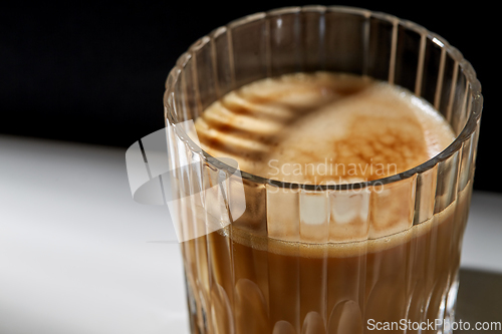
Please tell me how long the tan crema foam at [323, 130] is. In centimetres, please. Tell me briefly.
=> Estimated 7.2 cm.
